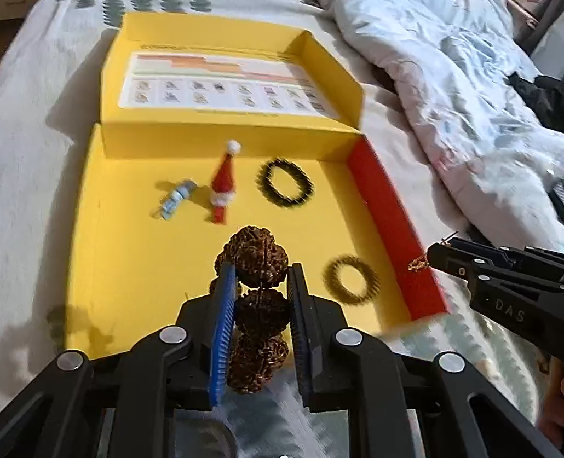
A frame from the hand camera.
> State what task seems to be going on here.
The gripper seems to be picking up or placing a dark brown scrunched item at the box.
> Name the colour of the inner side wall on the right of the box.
Red.
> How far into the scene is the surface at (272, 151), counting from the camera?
0.412 metres
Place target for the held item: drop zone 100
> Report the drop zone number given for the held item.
The held item should go to drop zone 100.
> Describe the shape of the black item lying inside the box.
It is a ring with a wavy, coiled edge.
